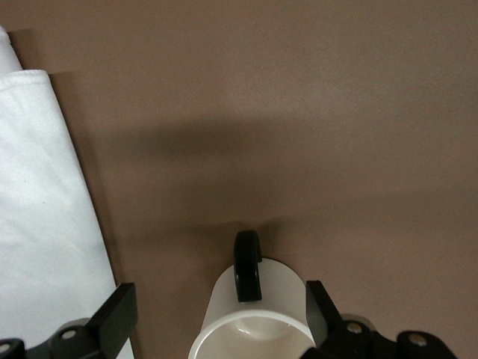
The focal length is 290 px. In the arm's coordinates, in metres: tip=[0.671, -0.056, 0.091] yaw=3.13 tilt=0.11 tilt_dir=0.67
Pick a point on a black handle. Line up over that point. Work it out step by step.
Black handle: at (248, 265)
Going straight down, the gripper lands at: (230, 253)
Gap right in the image ~ 0.014 m
Gap up in the image ~ -0.003 m
Image right, in the arm's axes = (cos(yaw), sin(yaw)) = (cos(3.13), sin(3.13)) = (-1.000, 0.012)
Image up, in the arm's axes = (-sin(yaw), cos(yaw)) = (-0.012, -1.000)
Move = gap right * image right + gap up * image up = 0.014 * (-1.000, 0.012) + (-0.003) * (-0.012, -1.000) = (-0.014, 0.003) m
Goal = tip + move = (0.671, -0.056) + (-0.014, 0.003) = (0.657, -0.053) m
Length of the move = sqrt((-0.014)**2 + 0.003**2) = 0.014 m
Lined up already (within 0.02 m)? 0.014 < 0.02, so yes
